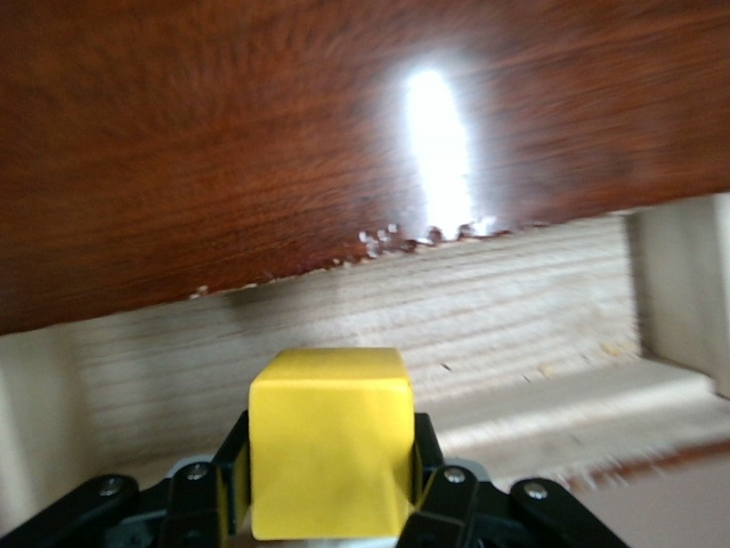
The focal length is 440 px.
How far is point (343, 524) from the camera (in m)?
0.131
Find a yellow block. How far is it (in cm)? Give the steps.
Position in the image: (331, 410)
Edges: (251, 445), (413, 442)
Size in the image = sqrt((413 - 251)**2 + (445 - 442)**2) = 162 px
Physical size ~ 4.8 cm
Depth = focal length * physical size / size in the image = 440 * 4.8 / 162 = 13.0 cm
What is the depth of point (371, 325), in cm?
23.0
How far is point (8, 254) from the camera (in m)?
0.135
